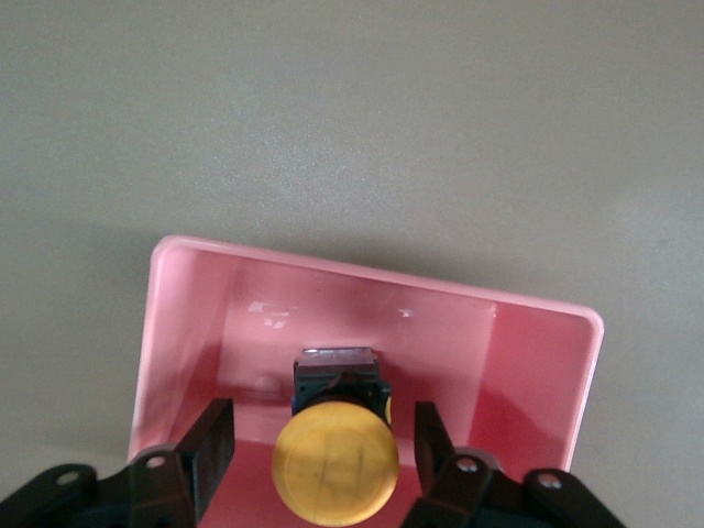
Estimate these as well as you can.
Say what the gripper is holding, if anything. Nothing, it looks open
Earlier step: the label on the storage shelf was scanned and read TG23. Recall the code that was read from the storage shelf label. The shelf label read TG23.
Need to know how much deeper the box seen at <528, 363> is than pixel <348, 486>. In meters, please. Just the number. 0.047
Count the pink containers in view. There is one pink container.
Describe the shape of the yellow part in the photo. The yellow part is round.
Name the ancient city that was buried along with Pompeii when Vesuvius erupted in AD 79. Herculaneum
